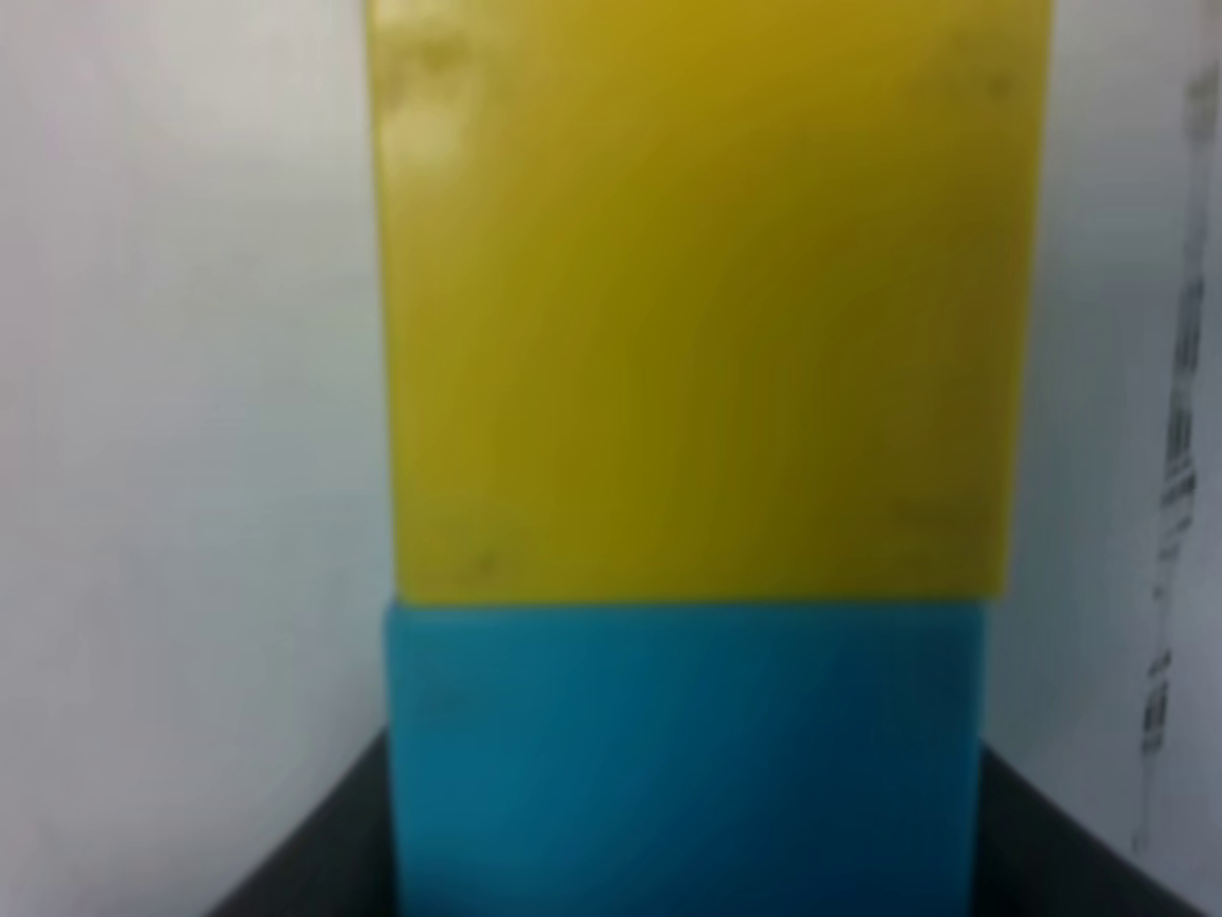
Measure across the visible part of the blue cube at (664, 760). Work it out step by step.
True size ≈ 4.5 cm
Opposite edges: (390, 760), (978, 760)
Size in the image = 978 - 390 = 588 px
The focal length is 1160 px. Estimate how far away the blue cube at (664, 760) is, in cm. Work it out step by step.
Distance = focal length * true size / size in the image = 1160 * 4.5 / 588 = 8.9 cm
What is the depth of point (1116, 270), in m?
0.11
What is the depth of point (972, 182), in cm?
7.9
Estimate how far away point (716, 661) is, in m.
0.09
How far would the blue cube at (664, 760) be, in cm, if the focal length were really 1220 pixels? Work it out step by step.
Distance = focal length * true size / size in the image = 1220 * 4.5 / 588 = 9.3 cm
